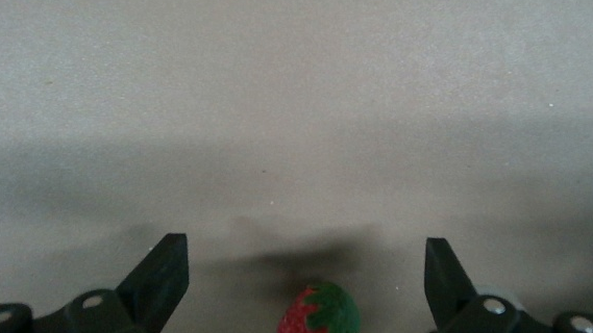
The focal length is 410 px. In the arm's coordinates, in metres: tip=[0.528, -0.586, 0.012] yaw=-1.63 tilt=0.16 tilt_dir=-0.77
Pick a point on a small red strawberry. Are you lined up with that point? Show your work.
Small red strawberry: pixel (321, 322)
Going straight down, the gripper lands at: (305, 247)
Error right in the image ~ 0.005 m
Error up in the image ~ -0.022 m
Image right, in the arm's axes = (cos(yaw), sin(yaw)) = (cos(-1.63), sin(-1.63)) = (-0.059, -0.998)
Image up, in the arm's axes = (-sin(yaw), cos(yaw)) = (0.998, -0.059)
Move = error right * image right + error up * image up = 0.005 * (-0.059, -0.998) + (-0.022) * (0.998, -0.059) = (-0.022, -0.004) m
New position = tip + move = (0.528, -0.586) + (-0.022, -0.004) = (0.506, -0.590) m
Distance to move = sqrt((-0.022)**2 + (-0.004)**2) = 0.022 m
Lined up (within 0.02 m)? 0.022 >= 0.02, so no
